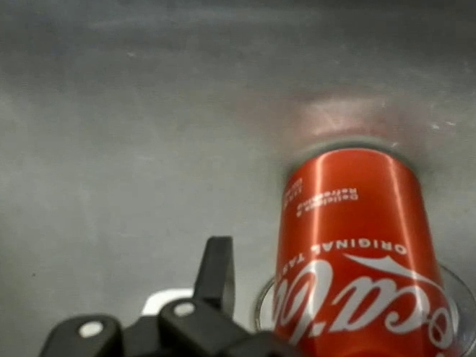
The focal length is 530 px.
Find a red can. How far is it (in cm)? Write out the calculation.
Pixel: (354, 250)
Edges: (275, 267), (434, 253)
Size in the image = sqrt((434 - 275)^2 + (267 - 253)^2) = 160 px
Actual size ≈ 5.2 cm
Distance = focal length * actual size / size in the image = 530 * 5.2 / 160 = 17.2 cm
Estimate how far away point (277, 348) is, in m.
0.093
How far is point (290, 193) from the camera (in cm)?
20.4
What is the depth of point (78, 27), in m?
0.176
